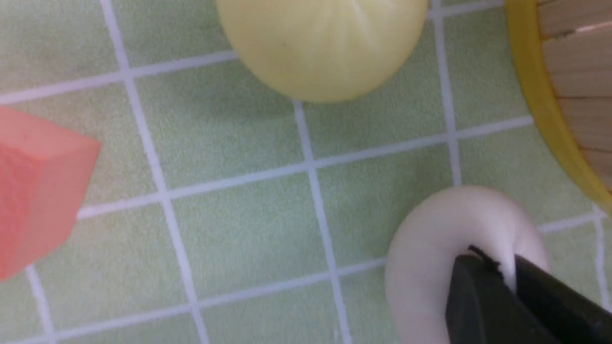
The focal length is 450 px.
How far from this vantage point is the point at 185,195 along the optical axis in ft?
0.474

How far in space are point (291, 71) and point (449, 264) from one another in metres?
0.067

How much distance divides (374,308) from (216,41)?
0.338 ft

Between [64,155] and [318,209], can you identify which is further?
[318,209]

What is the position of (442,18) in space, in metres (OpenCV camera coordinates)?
(0.042, -0.048, 0.139)

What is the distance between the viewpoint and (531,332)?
84mm

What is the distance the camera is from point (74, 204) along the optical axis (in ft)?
0.449

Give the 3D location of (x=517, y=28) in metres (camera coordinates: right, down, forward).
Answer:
(0.064, -0.043, 0.136)

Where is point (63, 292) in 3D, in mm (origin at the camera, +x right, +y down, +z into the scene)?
(-79, 39, 148)

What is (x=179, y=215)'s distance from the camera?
14.6 cm

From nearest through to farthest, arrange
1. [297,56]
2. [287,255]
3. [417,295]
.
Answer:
[297,56] < [417,295] < [287,255]

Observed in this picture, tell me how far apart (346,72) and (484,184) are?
0.070 m

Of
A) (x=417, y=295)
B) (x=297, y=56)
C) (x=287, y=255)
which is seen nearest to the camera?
(x=297, y=56)

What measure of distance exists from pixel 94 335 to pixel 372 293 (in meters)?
0.094

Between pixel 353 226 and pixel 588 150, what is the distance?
7.5 cm

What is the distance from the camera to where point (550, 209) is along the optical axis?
0.154 metres

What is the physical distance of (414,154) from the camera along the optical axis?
0.147 meters

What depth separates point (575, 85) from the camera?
0.403 feet

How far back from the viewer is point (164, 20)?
0.439ft

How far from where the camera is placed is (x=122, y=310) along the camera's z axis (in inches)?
5.91

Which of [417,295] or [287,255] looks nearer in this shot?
[417,295]
